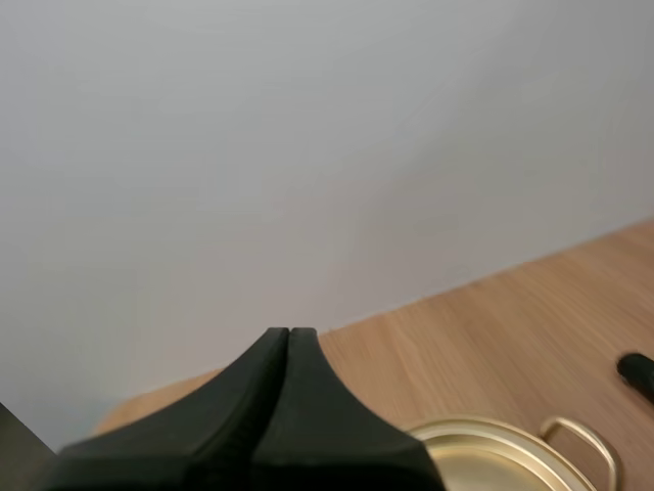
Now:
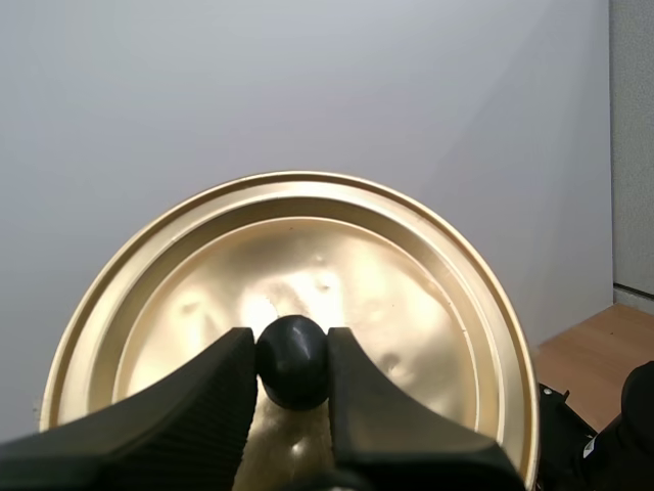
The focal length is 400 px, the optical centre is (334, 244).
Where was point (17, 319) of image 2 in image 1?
[95, 94]
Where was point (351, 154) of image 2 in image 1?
out of view
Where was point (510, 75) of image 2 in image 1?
out of view
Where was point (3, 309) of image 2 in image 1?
[81, 80]
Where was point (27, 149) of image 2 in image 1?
out of view
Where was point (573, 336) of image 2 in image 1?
out of view
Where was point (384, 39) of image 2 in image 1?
out of view
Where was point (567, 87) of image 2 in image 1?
out of view
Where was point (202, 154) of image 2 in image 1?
out of view
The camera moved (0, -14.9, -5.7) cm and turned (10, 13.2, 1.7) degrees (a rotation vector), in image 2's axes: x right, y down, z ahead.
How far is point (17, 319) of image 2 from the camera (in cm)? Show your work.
Same point in image 1: (95, 94)
Lens distortion: small
Corrected for the turn = (95, 94) rotated by (-10, -13.2, -1.7) degrees = (-39, 159)
Shift in y = 159 - 319 = -160 px
Pixels from centre = 159 - 244 = -85 px
Depth = (focal length * move down - pixels from centre * move ahead) / shift = (400 * (-14.9) - (-85) * (-5.7)) / (-160) = (-5960 - 484.5) / (-160) = -6444.5 / (-160) = 40.3 cm
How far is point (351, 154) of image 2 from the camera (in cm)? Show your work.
Same point in image 1: out of view, so can't triangulate
Depth by eye: about 49.4 cm
